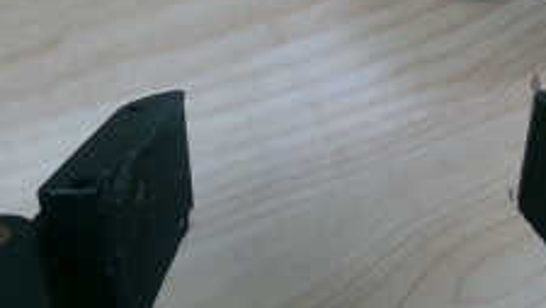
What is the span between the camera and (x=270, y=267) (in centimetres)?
15.2

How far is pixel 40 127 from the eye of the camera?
0.169 metres

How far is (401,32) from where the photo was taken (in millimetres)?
187

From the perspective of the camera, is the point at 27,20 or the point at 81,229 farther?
the point at 27,20

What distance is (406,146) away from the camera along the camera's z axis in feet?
0.552

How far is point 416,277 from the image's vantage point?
0.151m

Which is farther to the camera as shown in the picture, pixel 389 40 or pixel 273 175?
pixel 389 40

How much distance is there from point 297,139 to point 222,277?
0.159ft

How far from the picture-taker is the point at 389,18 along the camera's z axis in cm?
19.0

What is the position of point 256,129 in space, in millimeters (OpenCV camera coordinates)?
(-5, -8, 170)

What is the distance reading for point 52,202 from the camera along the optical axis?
0.244ft

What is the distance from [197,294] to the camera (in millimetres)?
149

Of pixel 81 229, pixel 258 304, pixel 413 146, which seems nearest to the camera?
pixel 81 229

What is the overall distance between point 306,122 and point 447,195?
50 mm

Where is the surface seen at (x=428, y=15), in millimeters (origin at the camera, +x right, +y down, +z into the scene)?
(58, -52, 191)

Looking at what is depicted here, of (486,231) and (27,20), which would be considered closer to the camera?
(486,231)

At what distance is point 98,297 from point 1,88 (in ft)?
0.396

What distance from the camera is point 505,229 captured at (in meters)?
0.157

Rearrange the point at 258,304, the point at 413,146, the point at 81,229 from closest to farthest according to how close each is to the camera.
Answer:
the point at 81,229 < the point at 258,304 < the point at 413,146

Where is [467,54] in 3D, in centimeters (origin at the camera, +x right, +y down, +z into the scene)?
(7.0, -3.6, 18.4)

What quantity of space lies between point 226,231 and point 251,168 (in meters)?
0.021

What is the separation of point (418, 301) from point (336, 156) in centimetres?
5.0

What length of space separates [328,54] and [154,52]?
60 mm
